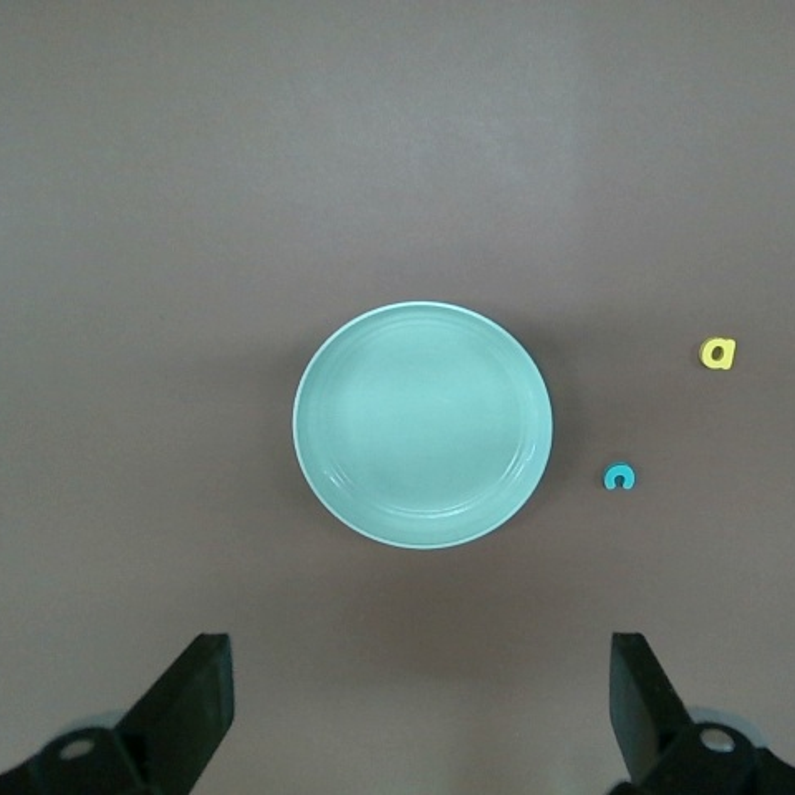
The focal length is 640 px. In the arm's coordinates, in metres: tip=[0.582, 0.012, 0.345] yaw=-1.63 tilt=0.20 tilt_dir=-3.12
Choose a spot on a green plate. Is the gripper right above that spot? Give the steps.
Green plate: at (423, 404)
Going straight down, the gripper lands at: (442, 356)
Gap right in the image ≈ -0.017 m
Gap up in the image ≈ -0.038 m
Image right, in the arm's axes = (cos(yaw), sin(yaw)) = (cos(-1.63), sin(-1.63)) = (-0.059, -0.998)
Image up, in the arm's axes = (-sin(yaw), cos(yaw)) = (0.998, -0.059)
Move = gap right × image right + gap up × image up = -0.017 × (-0.059, -0.998) + (-0.038) × (0.998, -0.059) = (-0.037, 0.019) m
New position = tip + move = (0.582, 0.012) + (-0.037, 0.019) = (0.545, 0.031) m
Length of the move = √((-0.037)² + 0.019²) = 0.042 m
Lined up (within 0.02 m)? 0.042 ≥ 0.02, so no
